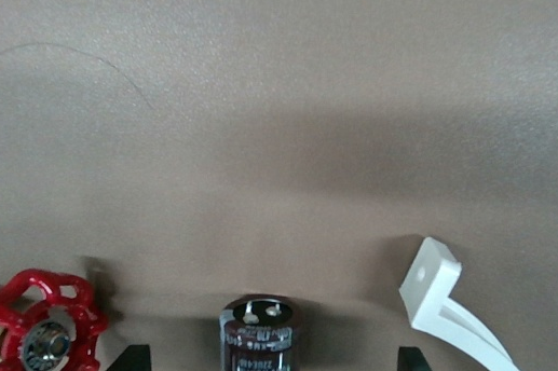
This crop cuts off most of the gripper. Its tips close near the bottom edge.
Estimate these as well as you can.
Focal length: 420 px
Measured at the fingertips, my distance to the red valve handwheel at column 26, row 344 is 86 millimetres.
